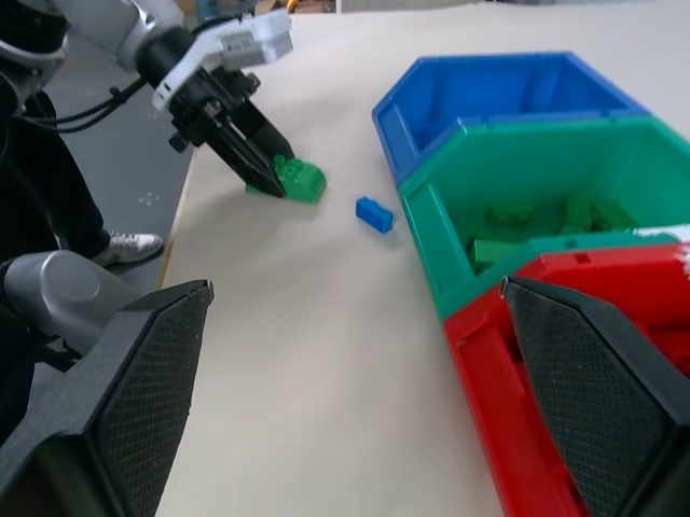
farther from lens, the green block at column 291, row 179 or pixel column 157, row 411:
The green block at column 291, row 179.
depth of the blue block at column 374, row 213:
0.318m.
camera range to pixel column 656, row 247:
0.201m.
